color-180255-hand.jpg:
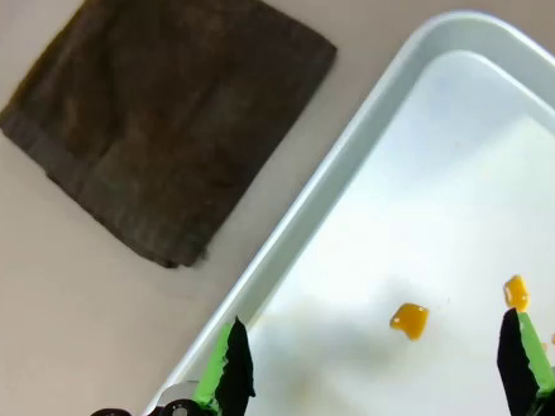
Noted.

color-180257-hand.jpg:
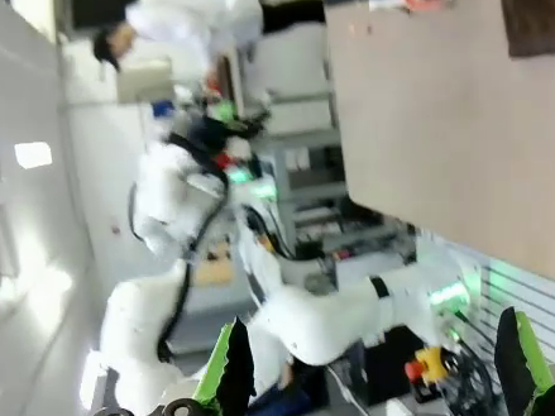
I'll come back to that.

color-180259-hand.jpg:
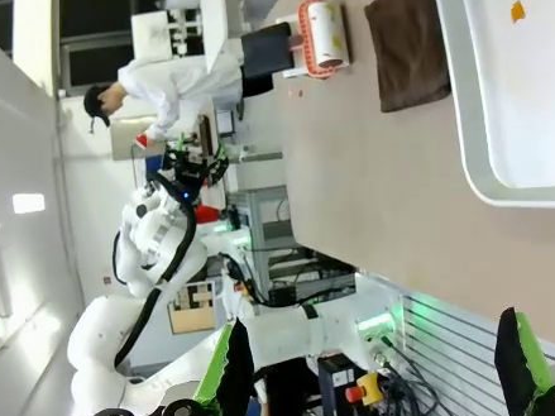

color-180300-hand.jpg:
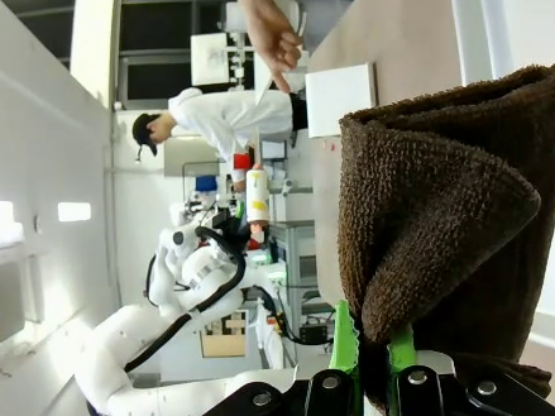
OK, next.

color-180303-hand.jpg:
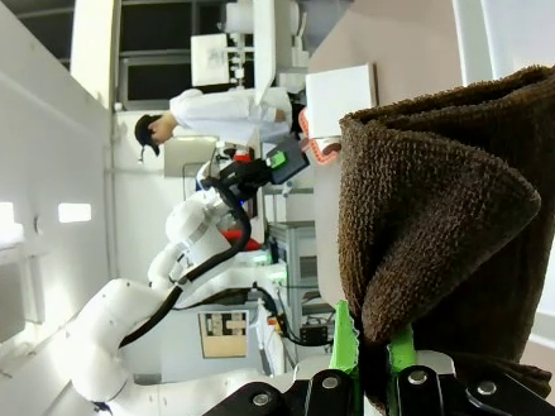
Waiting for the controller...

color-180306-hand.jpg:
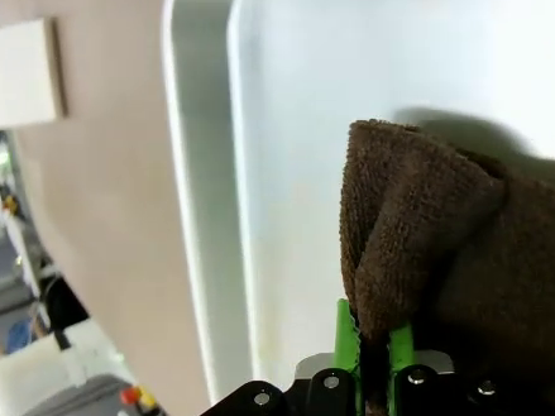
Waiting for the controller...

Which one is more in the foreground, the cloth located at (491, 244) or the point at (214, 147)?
The cloth located at (491, 244)

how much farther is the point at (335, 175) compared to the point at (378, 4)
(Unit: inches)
About 1.5 inches

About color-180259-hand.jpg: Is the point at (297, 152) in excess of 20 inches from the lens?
Yes

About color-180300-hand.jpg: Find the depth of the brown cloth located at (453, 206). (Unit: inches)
About 4.5 inches

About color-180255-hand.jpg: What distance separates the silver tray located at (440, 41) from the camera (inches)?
About 9.7 inches

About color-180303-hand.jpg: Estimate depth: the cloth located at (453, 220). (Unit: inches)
About 4.2 inches

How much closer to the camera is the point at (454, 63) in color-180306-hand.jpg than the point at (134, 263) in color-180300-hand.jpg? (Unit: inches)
200.2 inches

